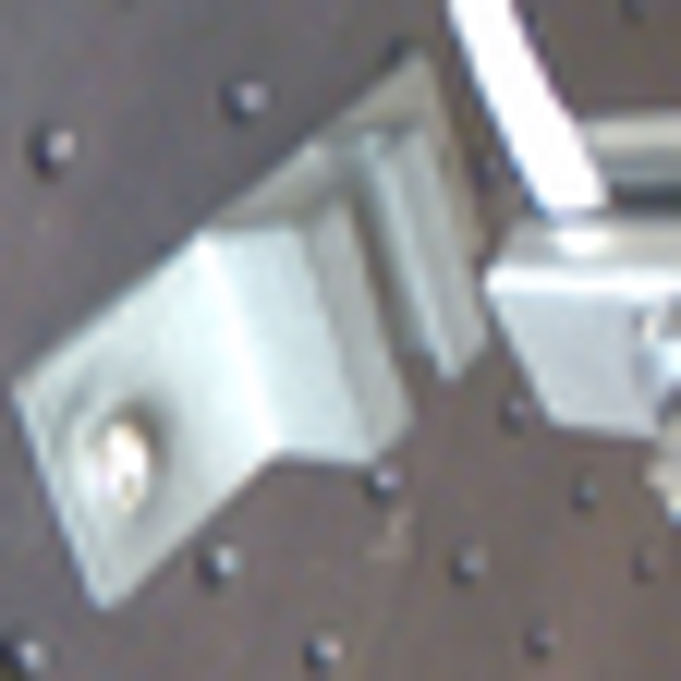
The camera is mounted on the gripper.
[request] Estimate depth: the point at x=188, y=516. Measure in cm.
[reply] 19.5 cm
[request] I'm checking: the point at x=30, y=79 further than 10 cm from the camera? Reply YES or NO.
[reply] YES
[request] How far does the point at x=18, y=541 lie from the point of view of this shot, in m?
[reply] 0.180 m
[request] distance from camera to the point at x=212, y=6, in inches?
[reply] 7.9 in
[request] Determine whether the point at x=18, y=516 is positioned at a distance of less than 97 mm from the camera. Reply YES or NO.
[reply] NO
